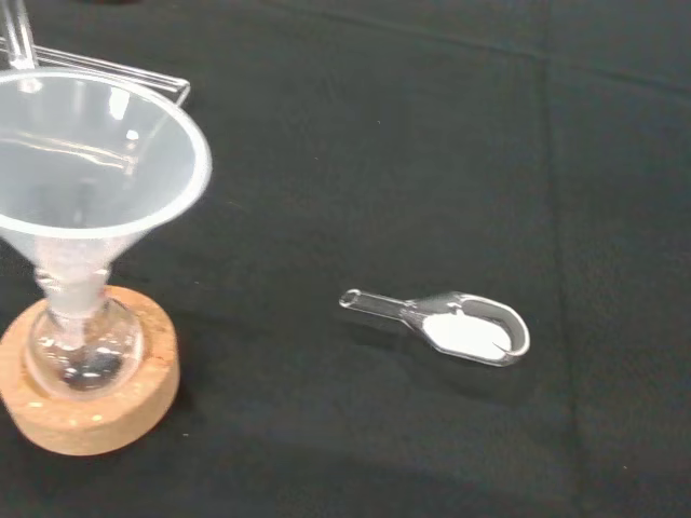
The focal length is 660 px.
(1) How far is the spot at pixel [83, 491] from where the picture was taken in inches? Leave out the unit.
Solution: 11.6
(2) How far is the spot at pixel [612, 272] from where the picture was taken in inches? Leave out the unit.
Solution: 17.1
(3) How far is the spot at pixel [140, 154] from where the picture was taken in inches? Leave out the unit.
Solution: 9.6
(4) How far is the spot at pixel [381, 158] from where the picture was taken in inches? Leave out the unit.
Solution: 18.6
